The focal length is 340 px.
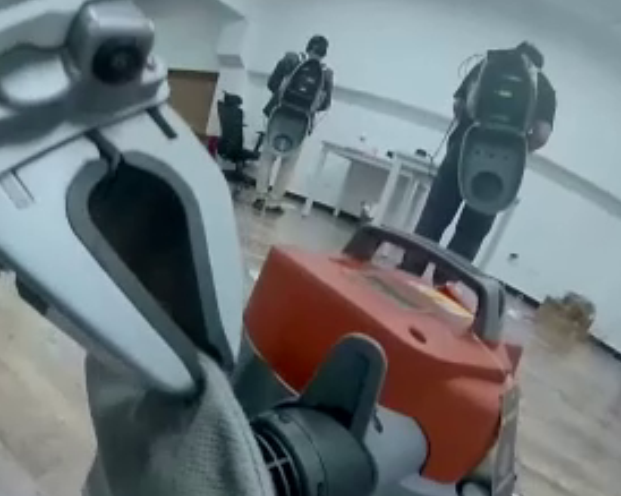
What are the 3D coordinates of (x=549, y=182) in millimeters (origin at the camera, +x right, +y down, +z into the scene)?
(2685, -895, 3682)

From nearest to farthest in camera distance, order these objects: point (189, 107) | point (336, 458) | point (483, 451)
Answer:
point (336, 458)
point (483, 451)
point (189, 107)

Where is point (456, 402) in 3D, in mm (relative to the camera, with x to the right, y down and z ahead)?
(88, 85, 179)

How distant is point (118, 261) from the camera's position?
11.6 cm

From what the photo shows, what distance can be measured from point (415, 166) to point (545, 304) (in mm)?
2239

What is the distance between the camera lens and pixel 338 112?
4353 mm

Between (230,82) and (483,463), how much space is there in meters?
5.354

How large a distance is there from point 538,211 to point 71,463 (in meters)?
4.575

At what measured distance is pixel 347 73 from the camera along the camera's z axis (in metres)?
4.309

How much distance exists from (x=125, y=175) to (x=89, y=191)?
0.86 inches

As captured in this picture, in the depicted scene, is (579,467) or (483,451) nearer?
(483,451)

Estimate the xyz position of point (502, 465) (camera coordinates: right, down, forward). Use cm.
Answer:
(14.2, 14.3, 19.3)

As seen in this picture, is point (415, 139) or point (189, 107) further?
point (189, 107)

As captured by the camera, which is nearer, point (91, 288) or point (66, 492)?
point (91, 288)

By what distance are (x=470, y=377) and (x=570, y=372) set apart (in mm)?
2713

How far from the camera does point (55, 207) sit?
10.5 cm

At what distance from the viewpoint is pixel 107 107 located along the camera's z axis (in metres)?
0.125

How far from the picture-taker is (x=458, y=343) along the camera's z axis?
0.669 ft

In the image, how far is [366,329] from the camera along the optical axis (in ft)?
0.606

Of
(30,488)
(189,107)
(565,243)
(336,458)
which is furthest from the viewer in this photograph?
(189,107)

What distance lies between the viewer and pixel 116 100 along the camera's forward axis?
0.127m

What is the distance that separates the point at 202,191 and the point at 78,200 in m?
0.053

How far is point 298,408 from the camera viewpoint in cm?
15.9
